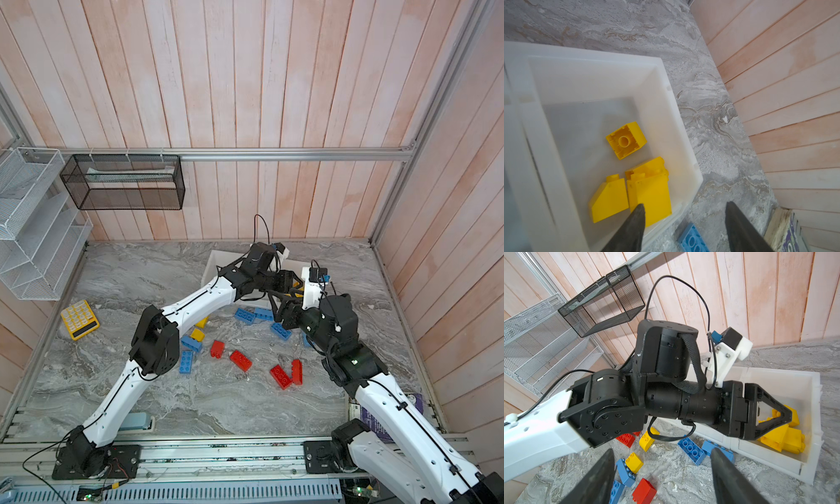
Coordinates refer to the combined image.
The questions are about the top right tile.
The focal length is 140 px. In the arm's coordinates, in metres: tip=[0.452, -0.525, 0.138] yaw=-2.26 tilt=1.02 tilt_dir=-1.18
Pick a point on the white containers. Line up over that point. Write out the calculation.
White containers: at (679, 122)
Spot straight below the gripper: (652, 206)
Gap right in the picture ≈ 0.020 m
Gap up in the picture ≈ 0.080 m
Picture right, in the arm's axes = (cos(yaw), sin(yaw)) = (cos(-2.26), sin(-2.26)) = (-0.636, -0.772)
Picture up, in the arm's axes = (-sin(yaw), cos(yaw)) = (0.772, -0.636)
Move = gap right * picture right + gap up * picture up = 0.020 * (-0.636, -0.772) + 0.080 * (0.772, -0.636) = (0.049, -0.066) m
Goal = tip + move = (0.452, -0.525) + (0.049, -0.066) = (0.501, -0.591) m
Length of the move = sqrt(0.049^2 + (-0.066)^2) = 0.082 m
Lined up before the move (within 0.02 m)? 0.082 >= 0.02, so no
